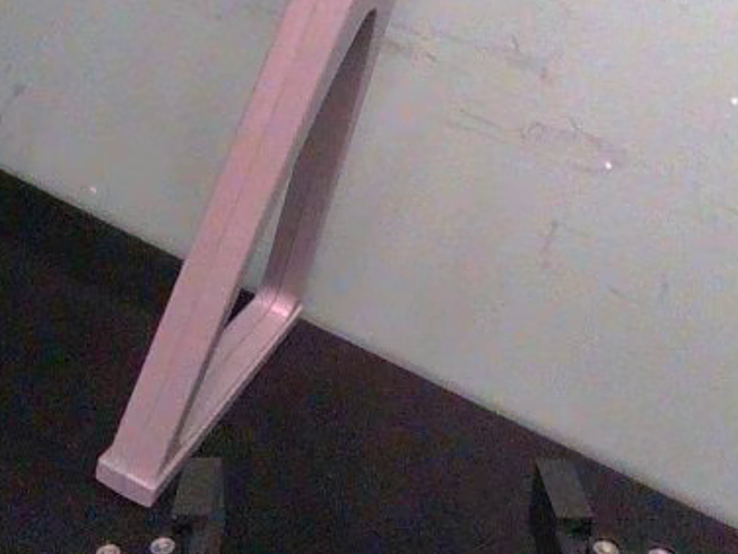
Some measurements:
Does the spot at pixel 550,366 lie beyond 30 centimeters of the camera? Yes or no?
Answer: Yes
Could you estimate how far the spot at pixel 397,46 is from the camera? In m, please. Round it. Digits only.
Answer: 0.38
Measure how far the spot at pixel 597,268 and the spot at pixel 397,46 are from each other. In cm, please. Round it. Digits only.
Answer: 15
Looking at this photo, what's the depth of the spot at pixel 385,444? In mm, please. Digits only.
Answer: 381
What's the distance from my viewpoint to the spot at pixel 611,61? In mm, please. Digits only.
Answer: 362
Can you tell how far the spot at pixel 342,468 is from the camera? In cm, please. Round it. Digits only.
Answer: 36
